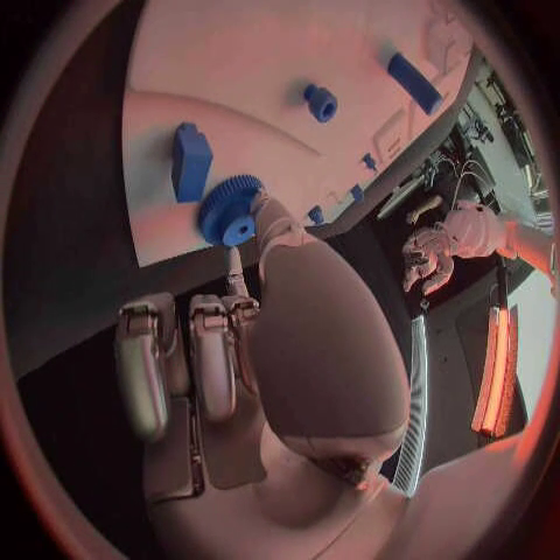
Operator: In terms of depth, which comes first from the camera: the small blue block at column 191, row 159 or the spot at pixel column 356, row 174? Reply in plain English.
Robot: The nearer one is the small blue block at column 191, row 159.
Operator: In terms of depth, which comes first from the camera: the spot at pixel column 338, row 119 or the spot at pixel column 175, row 177? Reply in plain English.
Robot: The nearer one is the spot at pixel column 175, row 177.
Operator: In terms of depth, which comes first from the camera: the spot at pixel column 376, row 138 or the spot at pixel column 142, row 188? Reply in plain English.
Robot: The nearer one is the spot at pixel column 142, row 188.
Operator: In terms of depth, which comes first from the camera: the spot at pixel column 328, row 106 or the spot at pixel column 261, row 166? Reply in plain English.
Robot: The nearer one is the spot at pixel column 328, row 106.
Operator: How far off is the small blue block at column 191, row 159 from the spot at pixel column 328, row 106? Reply in plain English.
Robot: About 6.7 centimetres apart.
Operator: Tell me how far it is between the spot at pixel column 356, row 174 and the spot at pixel column 376, row 138. Reply in plain English.
Robot: The distance is about 6.9 centimetres.
